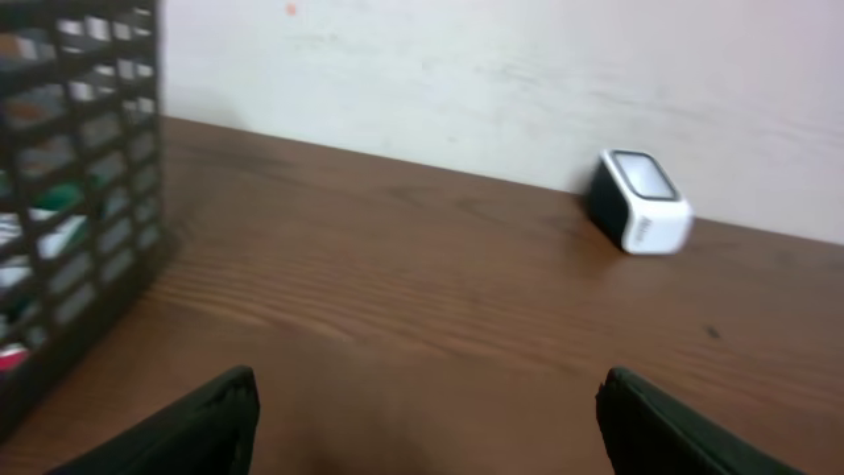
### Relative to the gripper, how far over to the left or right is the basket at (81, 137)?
17.5 centimetres to the left

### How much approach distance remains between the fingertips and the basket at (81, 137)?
14.5 centimetres

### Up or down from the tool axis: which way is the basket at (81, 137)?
up

